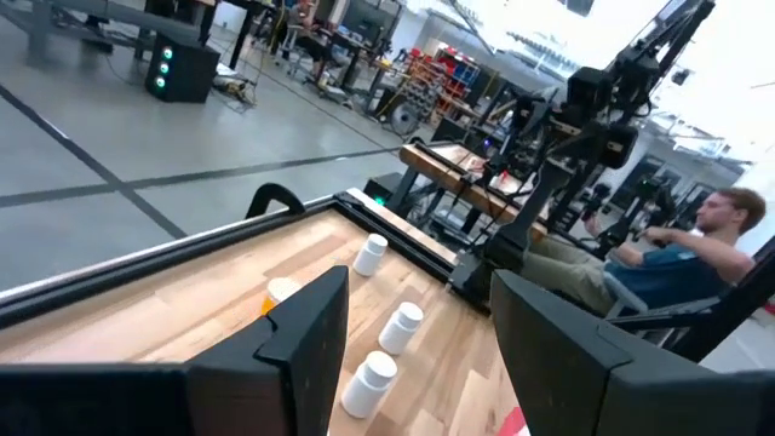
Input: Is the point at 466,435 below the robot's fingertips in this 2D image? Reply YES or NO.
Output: YES.
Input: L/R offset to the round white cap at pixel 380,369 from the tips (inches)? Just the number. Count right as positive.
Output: -0.8
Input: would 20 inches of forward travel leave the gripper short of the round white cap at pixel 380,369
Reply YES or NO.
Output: NO.
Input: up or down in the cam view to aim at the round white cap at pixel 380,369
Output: down
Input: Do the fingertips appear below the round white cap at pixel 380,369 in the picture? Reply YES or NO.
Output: NO.
